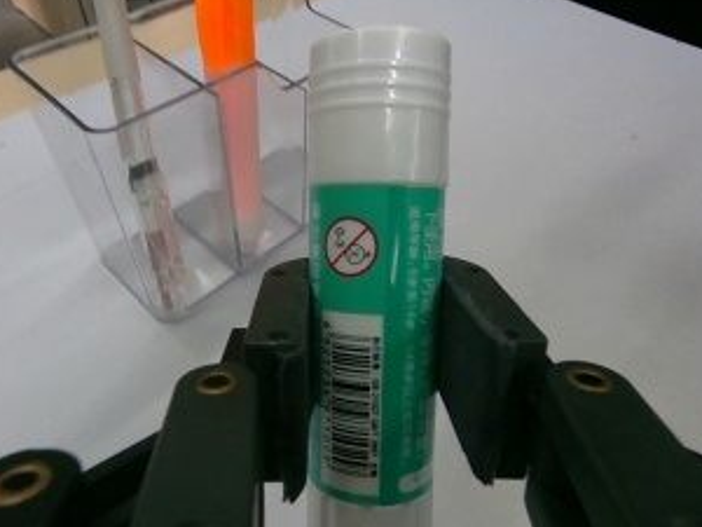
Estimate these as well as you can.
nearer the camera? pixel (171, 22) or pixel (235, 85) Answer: Pixel (235, 85).
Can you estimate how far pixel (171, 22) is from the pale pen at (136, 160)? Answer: 3.2 inches.
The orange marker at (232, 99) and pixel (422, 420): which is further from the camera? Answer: The orange marker at (232, 99).
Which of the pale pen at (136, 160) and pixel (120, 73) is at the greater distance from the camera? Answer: Pixel (120, 73).
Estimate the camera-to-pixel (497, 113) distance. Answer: 13.6 inches.
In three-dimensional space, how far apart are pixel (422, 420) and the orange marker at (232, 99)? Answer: 5.2 inches.
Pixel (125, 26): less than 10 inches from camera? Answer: Yes.
